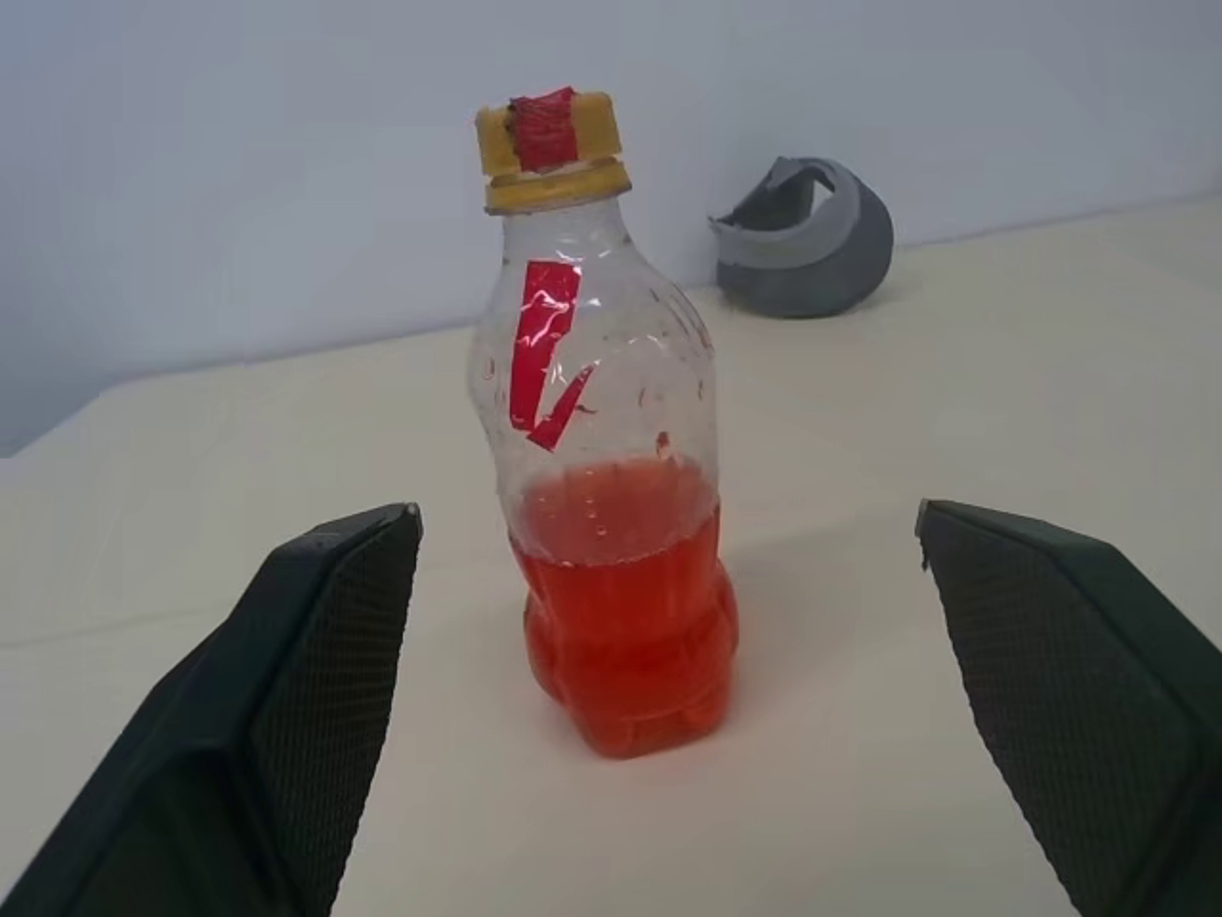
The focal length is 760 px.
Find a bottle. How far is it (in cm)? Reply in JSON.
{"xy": [592, 352], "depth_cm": 16.6}
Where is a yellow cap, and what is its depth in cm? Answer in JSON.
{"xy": [548, 148], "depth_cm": 15.1}
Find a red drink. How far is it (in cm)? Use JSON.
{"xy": [631, 602], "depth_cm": 18.8}
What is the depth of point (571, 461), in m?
0.173
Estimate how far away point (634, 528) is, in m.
0.181
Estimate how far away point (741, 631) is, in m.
0.240
